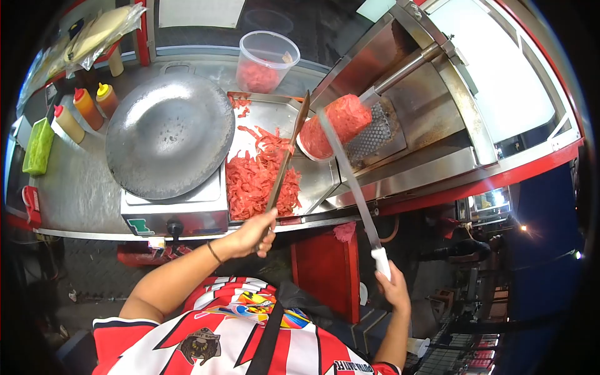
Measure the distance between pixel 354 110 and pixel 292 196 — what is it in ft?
0.99

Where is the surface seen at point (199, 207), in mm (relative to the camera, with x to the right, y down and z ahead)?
(-226, 41, 398)

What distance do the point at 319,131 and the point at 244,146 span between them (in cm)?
23.9

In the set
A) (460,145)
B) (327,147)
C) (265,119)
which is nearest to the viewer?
(460,145)

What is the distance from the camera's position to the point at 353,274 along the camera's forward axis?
2.305ft

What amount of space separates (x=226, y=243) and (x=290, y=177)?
28.7cm

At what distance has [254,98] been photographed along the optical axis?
603mm

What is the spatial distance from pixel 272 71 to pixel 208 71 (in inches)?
10.07

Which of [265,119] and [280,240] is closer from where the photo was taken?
[265,119]

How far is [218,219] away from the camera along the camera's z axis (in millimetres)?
553

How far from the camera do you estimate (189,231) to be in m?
0.42

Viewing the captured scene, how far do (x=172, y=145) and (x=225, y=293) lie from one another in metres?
0.36

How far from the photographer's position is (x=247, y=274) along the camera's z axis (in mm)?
1382

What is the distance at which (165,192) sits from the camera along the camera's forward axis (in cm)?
32.0

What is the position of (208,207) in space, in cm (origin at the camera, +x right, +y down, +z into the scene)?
(-20.6, 4.1, 40.5)

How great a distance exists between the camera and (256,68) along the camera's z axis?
62.5 cm

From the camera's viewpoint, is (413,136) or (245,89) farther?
(245,89)

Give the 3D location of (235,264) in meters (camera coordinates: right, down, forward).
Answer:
(-0.472, 0.562, 1.310)

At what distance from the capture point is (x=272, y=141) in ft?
1.91

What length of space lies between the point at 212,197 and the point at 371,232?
37.5cm

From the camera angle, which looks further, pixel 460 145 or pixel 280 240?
pixel 280 240

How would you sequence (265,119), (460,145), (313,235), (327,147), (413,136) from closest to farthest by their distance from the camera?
(460,145), (413,136), (327,147), (265,119), (313,235)

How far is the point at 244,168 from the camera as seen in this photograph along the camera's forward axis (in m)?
0.50
